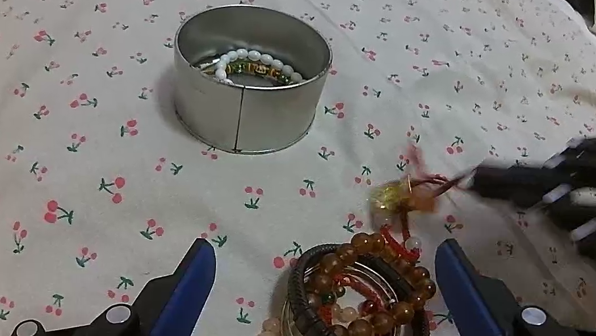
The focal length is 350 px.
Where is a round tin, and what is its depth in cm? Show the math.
Pixel: (247, 117)
Edges: (174, 76), (325, 82)
Apparent span = √((325 − 174)² + (82 − 76)²) = 151 px
Actual span ≈ 8.7 cm
Distance = focal length × actual span / apparent span = 350 × 8.7 / 151 = 20.2 cm
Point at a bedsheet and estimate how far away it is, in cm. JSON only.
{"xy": [40, 181], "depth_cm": 15.0}
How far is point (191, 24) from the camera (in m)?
0.203
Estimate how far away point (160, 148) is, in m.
0.189
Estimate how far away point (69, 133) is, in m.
0.172
